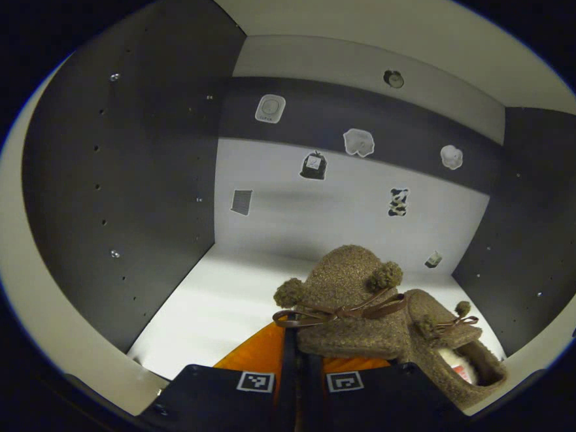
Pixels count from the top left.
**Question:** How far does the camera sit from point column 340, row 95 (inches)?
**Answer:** 9.1 in

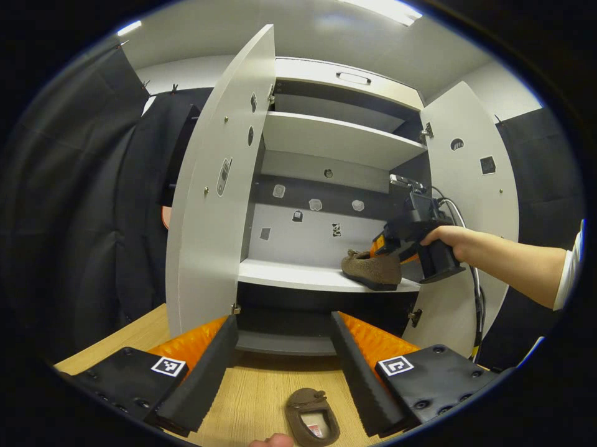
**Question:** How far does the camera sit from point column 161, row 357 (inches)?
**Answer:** 2.3 in

